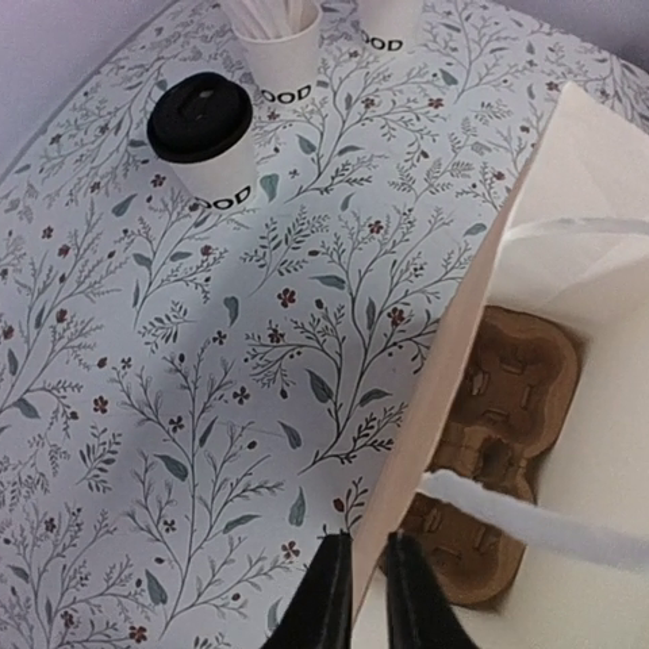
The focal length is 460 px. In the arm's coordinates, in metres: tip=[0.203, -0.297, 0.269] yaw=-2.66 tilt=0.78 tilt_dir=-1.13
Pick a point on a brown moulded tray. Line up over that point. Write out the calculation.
Brown moulded tray: pixel (514, 395)
Going straight down, the gripper lands at: (357, 495)
Offset right in the image ~ 0.122 m
Offset up in the image ~ 0.074 m
Image right, in the arm's axes = (cos(yaw), sin(yaw)) = (cos(-2.66), sin(-2.66)) = (-0.886, -0.463)
Image up, in the arm's axes = (-sin(yaw), cos(yaw)) = (0.463, -0.886)
Move = offset right * image right + offset up * image up = 0.122 * (-0.886, -0.463) + 0.074 * (0.463, -0.886) = (-0.074, -0.122) m
Goal = tip + move = (0.203, -0.297) + (-0.074, -0.122) = (0.129, -0.419) m
Distance to move = sqrt((-0.074)**2 + (-0.122)**2) = 0.143 m
Lined up to begin with (within 0.02 m)? 0.143 >= 0.02, so no
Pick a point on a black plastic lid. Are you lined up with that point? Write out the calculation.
Black plastic lid: pixel (202, 115)
Going straight down, the gripper lands at: (357, 495)
Offset right in the image ~ -0.124 m
Offset up in the image ~ 0.269 m
Image right, in the arm's axes = (cos(yaw), sin(yaw)) = (cos(-2.66), sin(-2.66)) = (-0.886, -0.463)
Image up, in the arm's axes = (-sin(yaw), cos(yaw)) = (0.463, -0.886)
Move = offset right * image right + offset up * image up = -0.124 * (-0.886, -0.463) + 0.269 * (0.463, -0.886) = (0.234, -0.181) m
Goal = tip + move = (0.203, -0.297) + (0.234, -0.181) = (0.437, -0.478) m
Distance to move = sqrt(0.234**2 + (-0.181)**2) = 0.296 m
Lined up (within 0.02 m)? 0.296 >= 0.02, so no
